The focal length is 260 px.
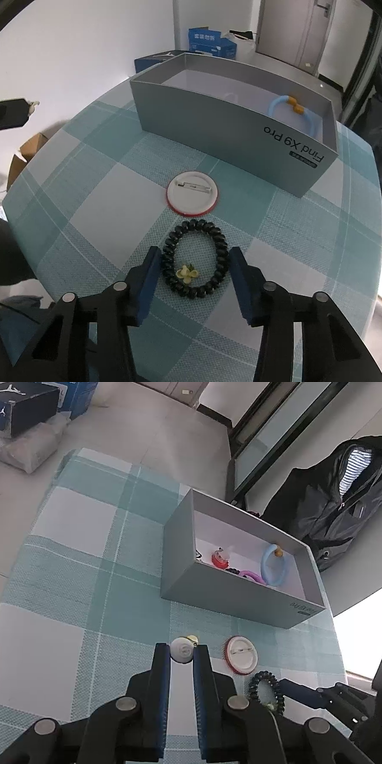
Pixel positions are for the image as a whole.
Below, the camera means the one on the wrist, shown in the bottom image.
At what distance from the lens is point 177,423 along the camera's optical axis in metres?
1.645

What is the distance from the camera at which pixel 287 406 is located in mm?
1113

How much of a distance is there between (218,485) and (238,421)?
1035mm

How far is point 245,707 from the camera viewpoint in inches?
2.88

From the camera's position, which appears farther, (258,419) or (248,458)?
(258,419)

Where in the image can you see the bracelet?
[266, 689]

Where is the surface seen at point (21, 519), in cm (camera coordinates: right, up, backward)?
(-51.0, 17.2, -66.0)

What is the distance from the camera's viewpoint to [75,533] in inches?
9.16

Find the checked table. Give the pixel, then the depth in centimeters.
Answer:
[78, 597], 20.2 centimeters

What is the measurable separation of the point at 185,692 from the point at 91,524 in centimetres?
18.4

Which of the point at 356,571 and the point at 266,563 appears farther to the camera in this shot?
the point at 356,571

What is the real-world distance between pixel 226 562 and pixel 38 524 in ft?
0.703

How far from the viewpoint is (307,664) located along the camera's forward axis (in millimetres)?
304

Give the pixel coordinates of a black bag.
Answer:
[350,503]

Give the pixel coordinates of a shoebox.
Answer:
[10, 405]

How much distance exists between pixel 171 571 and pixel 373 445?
594mm

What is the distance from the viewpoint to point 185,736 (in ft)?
0.606

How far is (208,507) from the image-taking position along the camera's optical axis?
0.279m

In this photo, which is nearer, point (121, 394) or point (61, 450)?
point (61, 450)

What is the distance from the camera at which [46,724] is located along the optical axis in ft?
0.197

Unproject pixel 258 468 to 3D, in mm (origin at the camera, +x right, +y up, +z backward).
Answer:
(294, 454, -1048)
